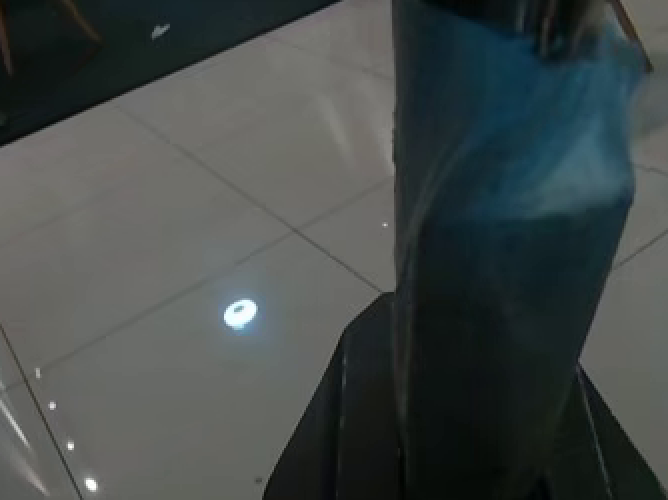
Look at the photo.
What distance separates the spot at (303, 463) from the camera?
A. 0.07 meters
B. 0.04 meters
C. 0.02 meters
D. 0.03 meters
Answer: A
What's the distance to the spot at (37, 481) from the camera position?
A. 1.11 meters
B. 0.68 meters
Answer: A
depth of the spot at (47, 441)
A. 0.63 meters
B. 1.16 meters
Answer: B
Tell me how far into the scene the spot at (25, 405) sits, measured from the camera.
A. 1.24 meters
B. 2.36 meters
Answer: A
Give the depth of the spot at (387, 453) relative to the camera.
A. 0.05 meters
B. 0.03 meters
C. 0.07 meters
D. 0.02 meters
Answer: C
How far from the camera would you say the spot at (337, 411) is?
A. 0.02 meters
B. 0.08 meters
C. 0.05 meters
D. 0.03 meters
Answer: B
